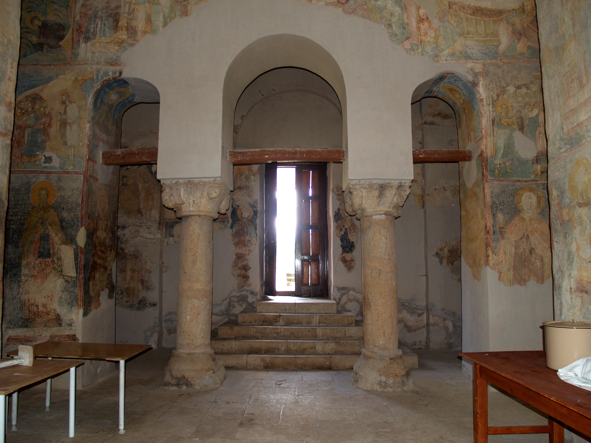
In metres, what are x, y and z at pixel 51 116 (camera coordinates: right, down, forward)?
(-3.31, -1.42, 5.59)

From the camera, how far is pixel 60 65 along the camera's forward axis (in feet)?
18.6

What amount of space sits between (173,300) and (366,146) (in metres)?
4.71

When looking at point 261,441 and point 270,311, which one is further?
point 270,311

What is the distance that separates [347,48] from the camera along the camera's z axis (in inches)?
221

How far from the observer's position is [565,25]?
3895 millimetres

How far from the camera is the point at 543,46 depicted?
426 centimetres

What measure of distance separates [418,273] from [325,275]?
1830mm

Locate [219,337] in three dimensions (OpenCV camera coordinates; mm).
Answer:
(-1205, 1848, 6559)

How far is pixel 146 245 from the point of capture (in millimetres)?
7773

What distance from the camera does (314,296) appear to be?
827cm

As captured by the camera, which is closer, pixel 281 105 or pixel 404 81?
pixel 404 81

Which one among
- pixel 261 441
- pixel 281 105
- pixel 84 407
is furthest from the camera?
pixel 281 105

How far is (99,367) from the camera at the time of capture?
570 cm

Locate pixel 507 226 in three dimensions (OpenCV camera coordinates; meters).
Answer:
(2.77, 0.07, 5.36)

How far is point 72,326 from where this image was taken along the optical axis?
5.32 meters

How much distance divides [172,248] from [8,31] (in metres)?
4.51

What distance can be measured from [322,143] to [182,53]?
3.49 m

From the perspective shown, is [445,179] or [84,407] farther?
[445,179]

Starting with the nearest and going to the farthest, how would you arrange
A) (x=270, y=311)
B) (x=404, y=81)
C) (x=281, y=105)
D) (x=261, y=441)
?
(x=261, y=441)
(x=404, y=81)
(x=270, y=311)
(x=281, y=105)

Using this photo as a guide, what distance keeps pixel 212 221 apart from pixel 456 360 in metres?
4.51

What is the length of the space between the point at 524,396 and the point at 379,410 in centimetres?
201

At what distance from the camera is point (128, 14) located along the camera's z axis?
5715 millimetres
